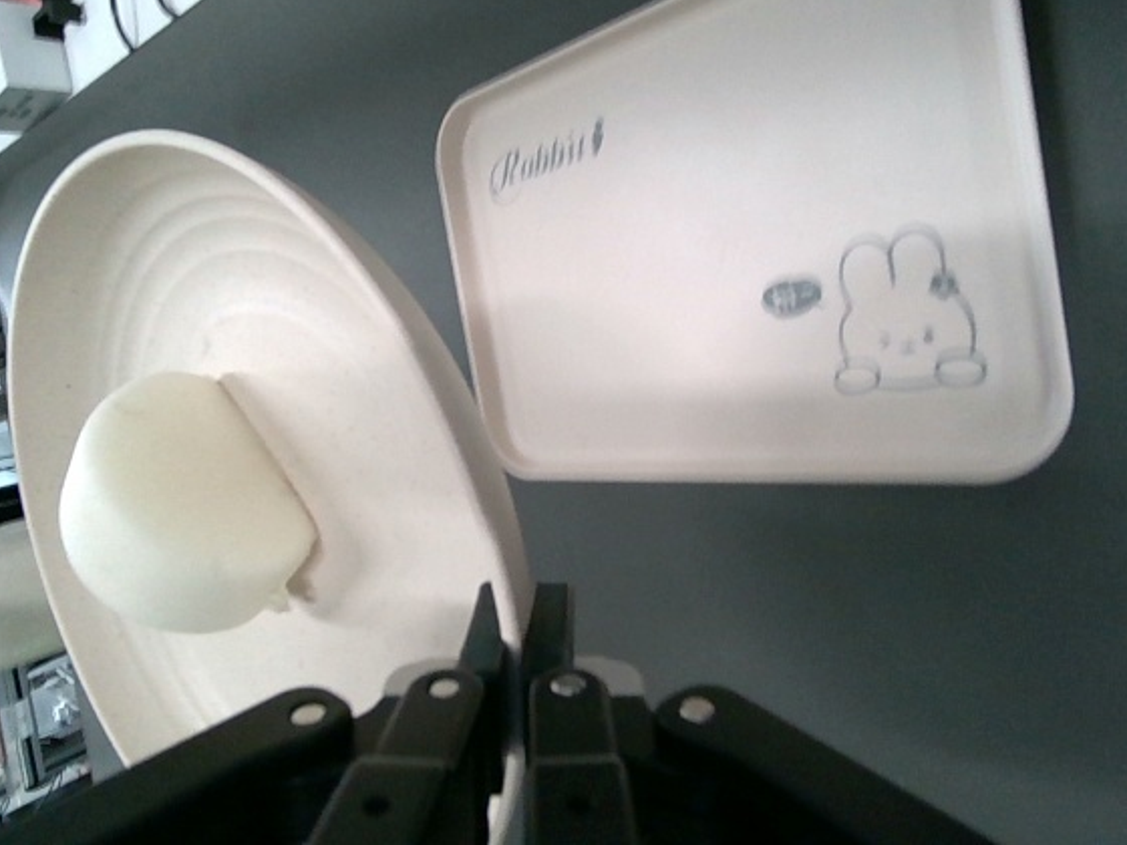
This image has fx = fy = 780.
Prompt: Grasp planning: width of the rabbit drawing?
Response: approx. 47 millimetres

